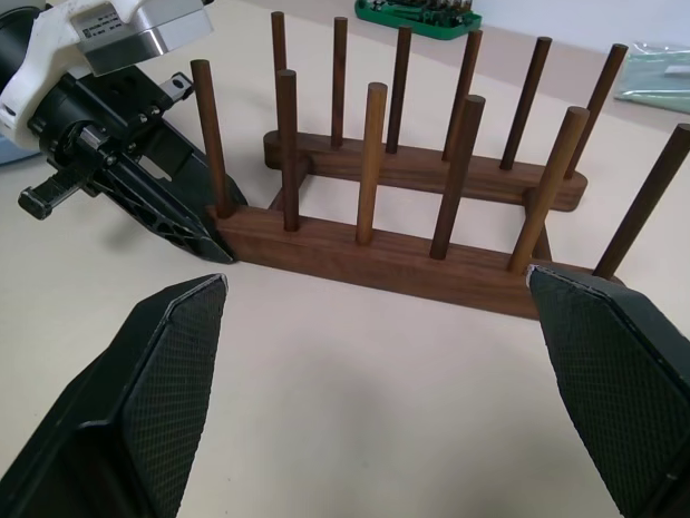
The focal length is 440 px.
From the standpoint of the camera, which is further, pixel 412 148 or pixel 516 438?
pixel 412 148

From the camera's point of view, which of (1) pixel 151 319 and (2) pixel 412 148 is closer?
(1) pixel 151 319

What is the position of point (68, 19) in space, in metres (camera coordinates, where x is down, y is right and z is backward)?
(-0.092, -0.106, -0.165)

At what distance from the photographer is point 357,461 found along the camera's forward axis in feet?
0.520

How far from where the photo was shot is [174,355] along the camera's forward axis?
0.073m

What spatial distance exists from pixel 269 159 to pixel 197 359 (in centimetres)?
24.1

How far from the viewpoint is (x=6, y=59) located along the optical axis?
0.186 metres

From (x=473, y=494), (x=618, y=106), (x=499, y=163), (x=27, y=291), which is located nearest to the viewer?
(x=473, y=494)

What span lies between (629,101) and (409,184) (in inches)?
11.14

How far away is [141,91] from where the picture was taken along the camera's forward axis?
211 mm

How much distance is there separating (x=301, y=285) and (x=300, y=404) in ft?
0.217

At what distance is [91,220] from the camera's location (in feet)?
0.824

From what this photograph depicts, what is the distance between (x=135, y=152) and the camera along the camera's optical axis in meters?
0.220

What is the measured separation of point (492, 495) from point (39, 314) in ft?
0.675

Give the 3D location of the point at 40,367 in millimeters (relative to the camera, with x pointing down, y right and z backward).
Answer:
(45, -127, -180)

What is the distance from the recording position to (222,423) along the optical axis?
165 mm

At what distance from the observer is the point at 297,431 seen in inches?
6.49
